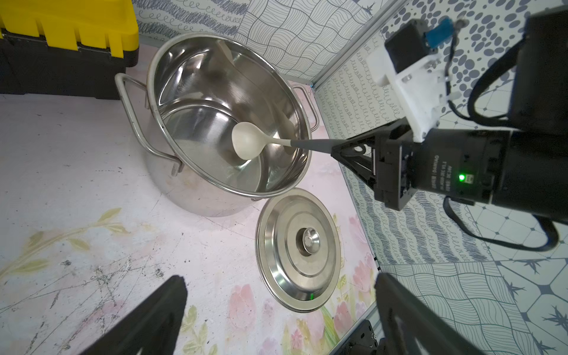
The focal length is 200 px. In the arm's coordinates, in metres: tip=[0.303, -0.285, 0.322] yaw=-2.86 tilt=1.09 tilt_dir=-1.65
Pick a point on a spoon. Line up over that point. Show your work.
Spoon: at (249, 145)
Where the gripper would land: (174, 291)
Error right in the image ≈ 0.078 m
Error up in the image ≈ 0.259 m
Image right, in the arm's axes = (cos(yaw), sin(yaw)) = (cos(-2.86), sin(-2.86)) = (-0.961, -0.278)
Image up, in the arm's axes = (-sin(yaw), cos(yaw)) = (0.278, -0.961)
Move = error right * image right + error up * image up = 0.078 * (-0.961, -0.278) + 0.259 * (0.278, -0.961) = (-0.003, -0.271) m
Target = tip + move = (0.303, -0.285) + (-0.003, -0.271) = (0.300, -0.556) m
Length of the move = sqrt((-0.003)^2 + (-0.271)^2) = 0.271 m
Lined up already (within 0.02 m)? 0.271 >= 0.02, so no
